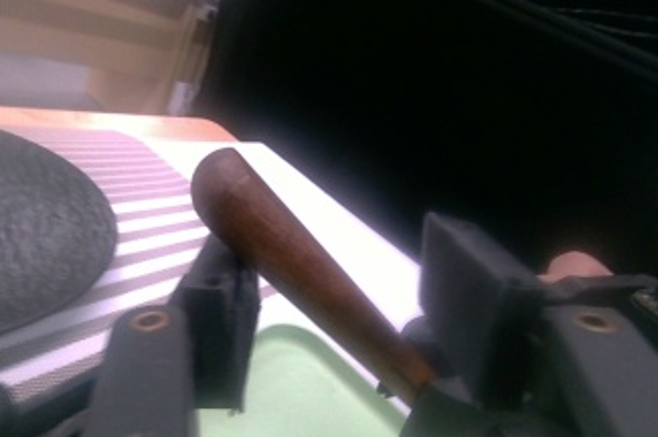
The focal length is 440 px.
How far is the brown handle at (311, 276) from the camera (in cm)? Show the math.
Actual size ≈ 1.2 cm
Opposite edges: (288, 297), (331, 260)
Size in the image = √((331 − 288)² + (297 − 260)²) = 57 px
Depth = focal length × actual size ÷ size in the image = 440 × 1.2 ÷ 57 = 9.3 cm
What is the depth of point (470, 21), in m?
0.98
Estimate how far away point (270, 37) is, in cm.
128.9
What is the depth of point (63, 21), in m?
1.38
